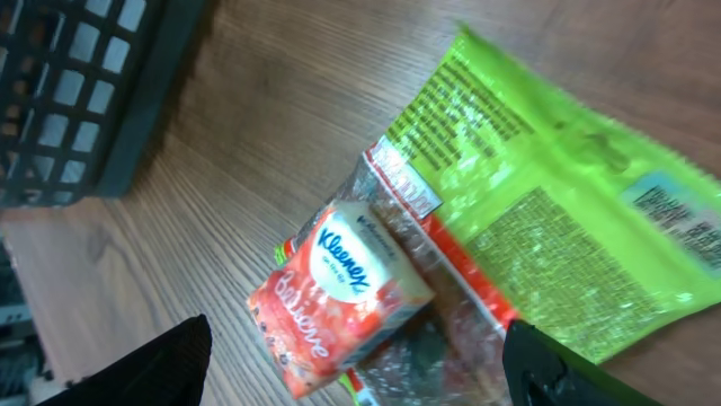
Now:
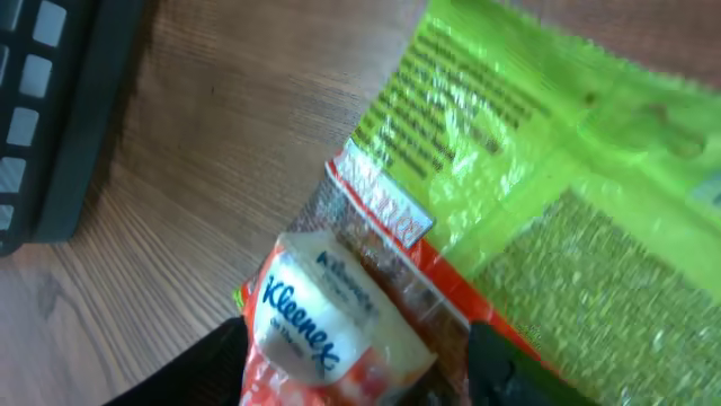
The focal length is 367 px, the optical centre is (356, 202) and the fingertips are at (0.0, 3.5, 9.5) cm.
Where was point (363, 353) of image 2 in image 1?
[386, 282]
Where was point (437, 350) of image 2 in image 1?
[436, 290]
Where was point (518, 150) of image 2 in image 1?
[507, 156]
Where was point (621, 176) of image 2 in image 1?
[574, 181]
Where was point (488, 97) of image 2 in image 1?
[490, 116]
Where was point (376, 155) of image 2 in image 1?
[404, 150]
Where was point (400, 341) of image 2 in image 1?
[411, 278]
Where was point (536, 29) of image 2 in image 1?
[527, 73]
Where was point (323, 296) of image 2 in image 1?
[362, 243]
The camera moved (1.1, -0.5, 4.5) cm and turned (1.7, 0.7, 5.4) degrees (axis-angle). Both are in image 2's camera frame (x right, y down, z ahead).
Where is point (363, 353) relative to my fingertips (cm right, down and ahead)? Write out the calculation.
Same point in image 1: (386, 282)
Lens distortion: small
Corrected for the turn = (386, 282) rotated by (-1.7, -0.7, -5.4) degrees = (390, 290)
Shift in y = 290 - 353 = -63 px
Pixels from centre = 290 - 202 = 88 px
Depth = (focal length * move down - pixels from centre * move ahead) / shift = (367 * (-0.5) - 88 * 4.5) / (-63) = (-183.5 - 396) / (-63) = -579.5 / (-63) = 9.2 cm
Right of the camera = (x - centre x) * depth / focal length = (363 - 356) * 9.2 / 367 = 0.2 cm
Down from the camera = (y - centre y) * depth / focal length = (353 - 202) * 9.2 / 367 = 3.8 cm
From the fingertips = (right, down, depth) - fingertips = (0.2, 3.8, 9.2) - (0.0, 3.5, 9.5) = (0.2, 0.3, -0.3) cm
Between the fingers? yes
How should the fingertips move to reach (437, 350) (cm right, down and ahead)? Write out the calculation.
Same point in image 1: (436, 290)
Lens distortion: small
Corrected for the turn = (436, 290) rotated by (-1.7, -0.7, -5.4) degrees = (440, 294)
Shift in y = 294 - 350 = -56 px
Pixels from centre = 294 - 202 = 92 px
Depth = (focal length * move down - pixels from centre * move ahead) / shift = (367 * (-0.5) - 92 * 4.5) / (-56) = (-183.5 - 414) / (-56) = -597.5 / (-56) = 10.7 cm
Right of the camera = (x - centre x) * depth / focal length = (437 - 356) * 10.7 / 367 = 2.4 cm
Down from the camera = (y - centre y) * depth / focal length = (350 - 202) * 10.7 / 367 = 4.3 cm
From the fingertips = (right, down, depth) - fingertips = (2.4, 4.3, 10.7) - (0.0, 3.5, 9.5) = (2.4, 0.8, 1.2) cm
Between the fingers? maybe
